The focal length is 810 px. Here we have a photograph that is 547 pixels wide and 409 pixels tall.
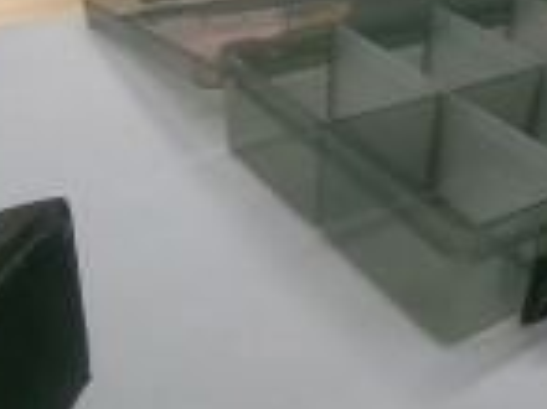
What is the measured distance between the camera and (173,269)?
0.25 metres

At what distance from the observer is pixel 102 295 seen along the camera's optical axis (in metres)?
0.24

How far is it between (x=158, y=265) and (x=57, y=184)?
5.9 centimetres

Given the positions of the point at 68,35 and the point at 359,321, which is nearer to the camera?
the point at 359,321

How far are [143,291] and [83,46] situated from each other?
0.18 metres

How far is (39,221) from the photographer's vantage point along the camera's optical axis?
89 millimetres

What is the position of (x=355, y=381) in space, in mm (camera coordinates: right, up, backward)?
(21, -45, -208)

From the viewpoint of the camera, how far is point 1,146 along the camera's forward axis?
0.30 metres

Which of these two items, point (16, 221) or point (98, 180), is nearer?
point (16, 221)

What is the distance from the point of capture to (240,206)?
274mm

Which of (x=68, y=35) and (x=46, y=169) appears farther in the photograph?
(x=68, y=35)

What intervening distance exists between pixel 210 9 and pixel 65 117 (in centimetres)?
12.2

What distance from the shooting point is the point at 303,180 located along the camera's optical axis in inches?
10.25

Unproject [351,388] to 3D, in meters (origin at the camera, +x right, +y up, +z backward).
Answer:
(0.020, -0.047, -0.207)

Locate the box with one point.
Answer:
(519,131)

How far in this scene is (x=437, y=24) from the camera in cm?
32.1

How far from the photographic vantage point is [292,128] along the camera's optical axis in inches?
9.78

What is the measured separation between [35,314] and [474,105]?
188 mm
